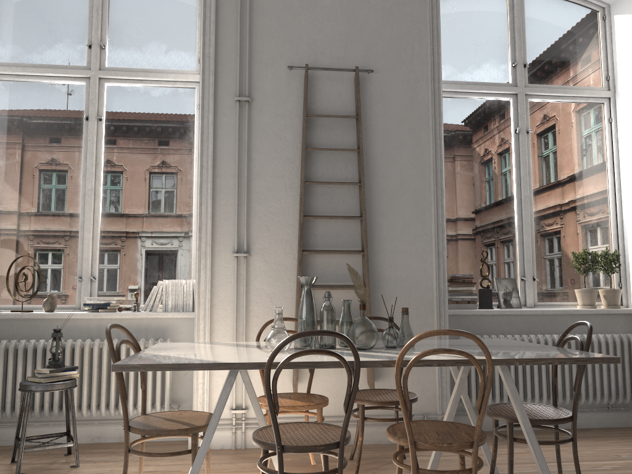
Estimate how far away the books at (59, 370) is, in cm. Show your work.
Edge pixels: (34, 370), (77, 369)
True size ~ 28.3 cm
Apparent size = sqrt((77 - 34)**2 + (370 - 369)**2) = 43 px
Focal length ~ 550 px
Distance from the camera = focal length * true size / apparent size = 550 * 28.3 / 43 = 362.0 cm
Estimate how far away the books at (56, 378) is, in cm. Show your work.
Edge pixels: (27, 380), (79, 376)
True size ~ 34.0 cm
Apparent size = sqrt((79 - 27)**2 + (380 - 376)**2) = 52 px
Distance from the camera = focal length * true size / apparent size = 550 * 34.0 / 52 = 359.6 cm
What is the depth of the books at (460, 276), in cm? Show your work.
Edge pixels: (447, 276), (473, 275)
True size ~ 21.5 cm
Apparent size = sqrt((473 - 447)**2 + (276 - 275)**2) = 26 px
Distance from the camera = focal length * true size / apparent size = 550 * 21.5 / 26 = 454.8 cm
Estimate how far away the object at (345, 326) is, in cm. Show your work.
Edge pixels: (349, 299), (343, 347)
True size ~ 26.4 cm
Apparent size = sqrt((349 - 343)**2 + (347 - 299)**2) = 48 px
Distance from the camera = focal length * true size / apparent size = 550 * 26.4 / 48 = 302.5 cm
